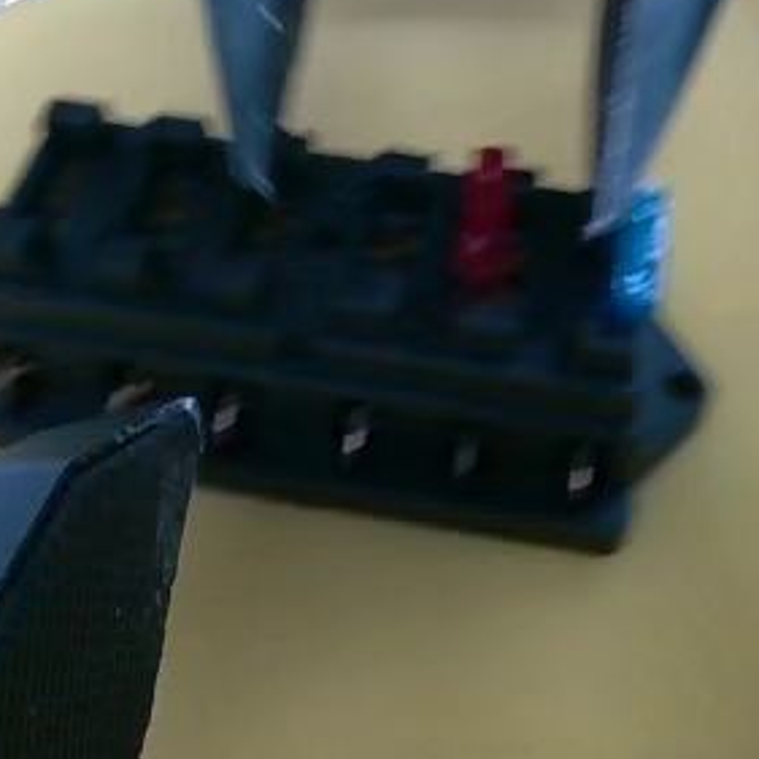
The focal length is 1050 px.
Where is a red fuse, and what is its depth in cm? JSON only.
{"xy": [490, 212], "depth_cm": 14.1}
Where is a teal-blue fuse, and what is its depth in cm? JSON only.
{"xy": [636, 257], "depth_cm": 14.0}
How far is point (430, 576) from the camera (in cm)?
14.2
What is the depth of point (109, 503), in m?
0.080
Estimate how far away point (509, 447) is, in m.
0.142
